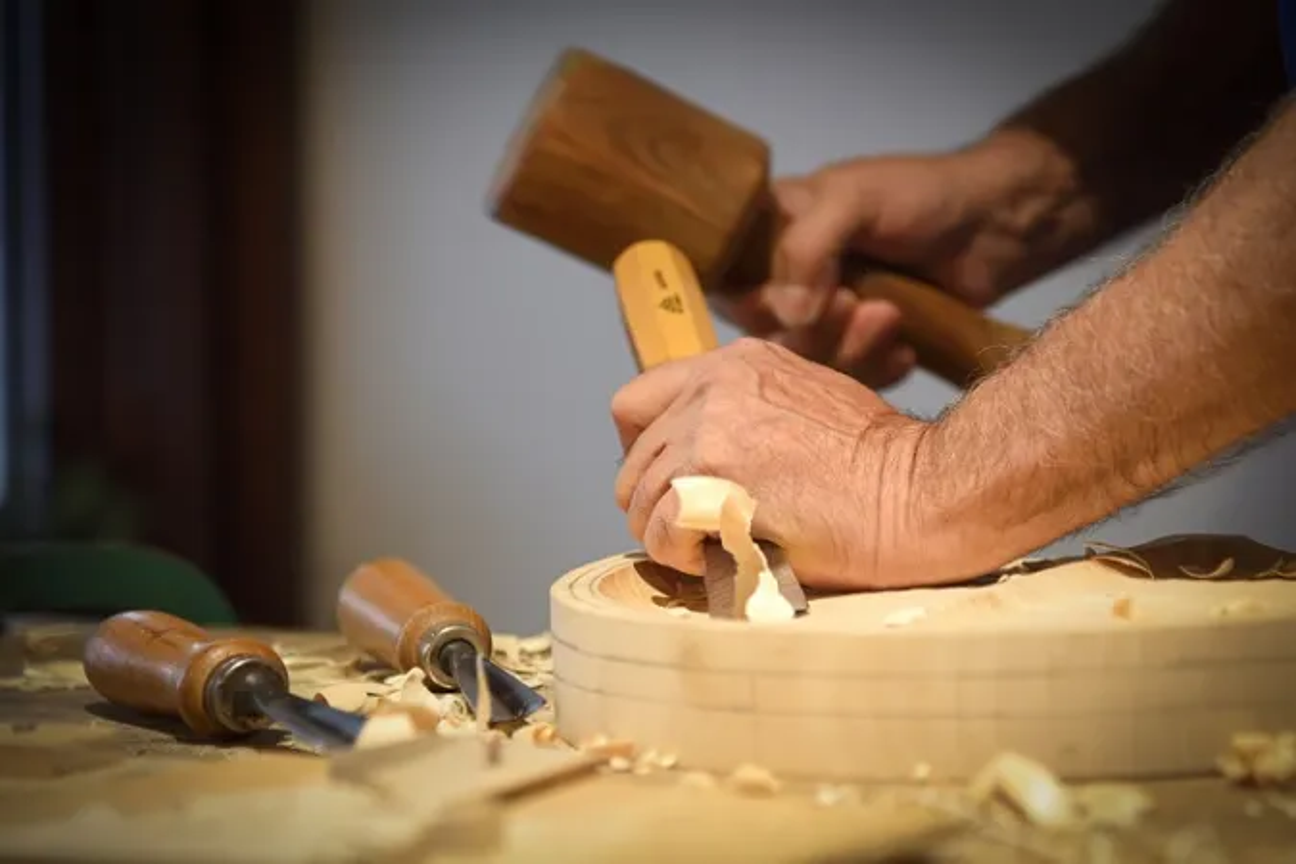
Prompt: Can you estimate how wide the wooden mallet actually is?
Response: 100 mm.

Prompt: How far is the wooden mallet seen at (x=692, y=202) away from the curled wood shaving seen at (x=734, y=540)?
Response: 303 mm.

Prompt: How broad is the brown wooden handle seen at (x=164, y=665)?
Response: 43 mm.

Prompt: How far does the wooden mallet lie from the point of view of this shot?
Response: 1164 mm.

